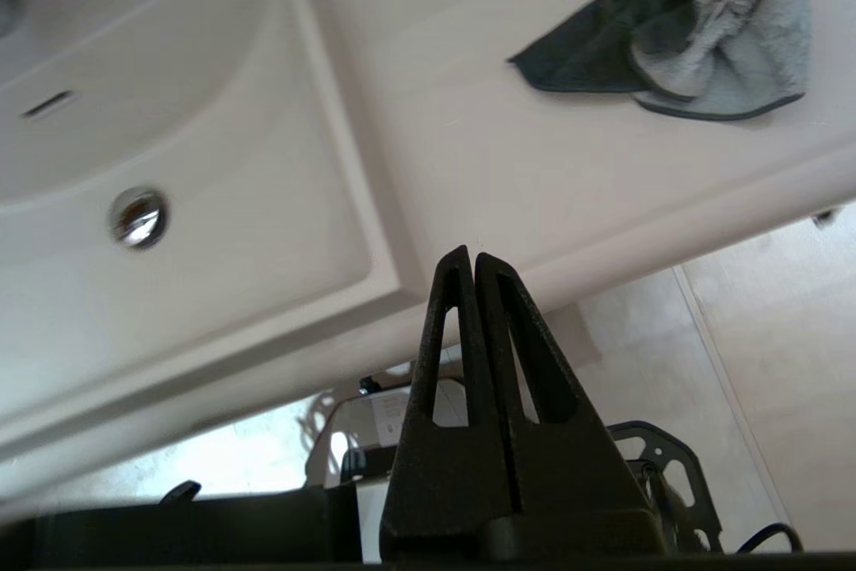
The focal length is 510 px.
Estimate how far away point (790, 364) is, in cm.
103.2
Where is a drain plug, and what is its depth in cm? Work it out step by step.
Pixel: (137, 216)
Edges: (128, 246), (148, 186)
Span in pixels = sqrt((148 - 128)**2 + (246 - 186)**2) = 63 px
Actual span ~ 7.0 cm
Depth = focal length * actual span / span in pixels = 510 * 7.0 / 63 = 56.7 cm
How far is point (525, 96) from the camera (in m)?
0.40
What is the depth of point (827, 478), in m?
0.98
